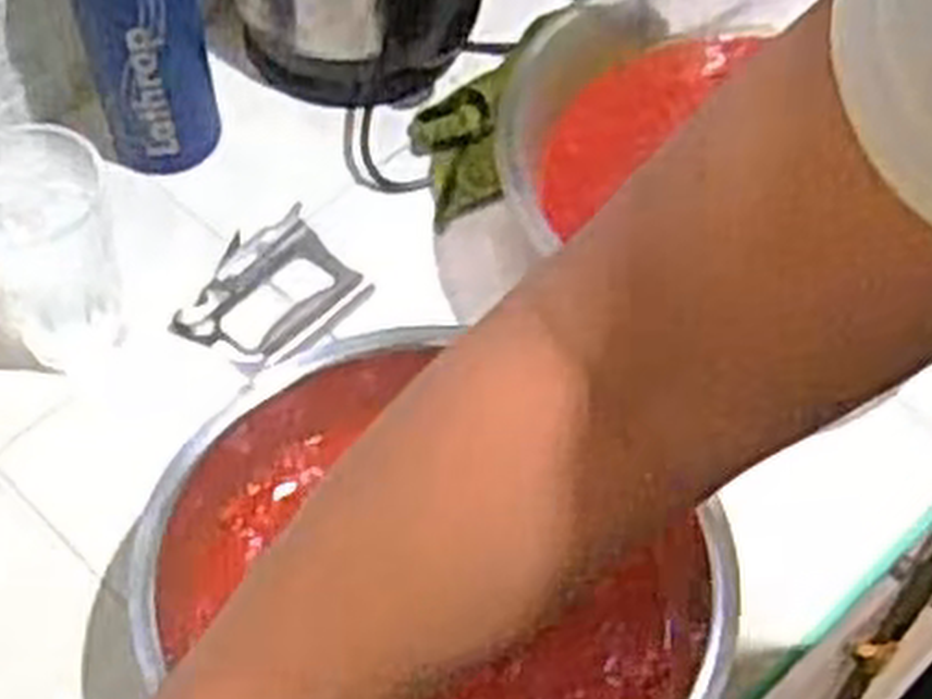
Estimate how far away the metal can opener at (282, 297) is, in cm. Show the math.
Endpoints: (169, 331), (301, 210)
Physical size ≈ 11.0 cm
Size in pixels = √((301 - 169)² + (331 - 210)²) = 179 px
Focal length ≈ 1390 px
Distance = focal length × physical size / size in pixels = 1390 × 11.0 / 179 = 85.4 cm
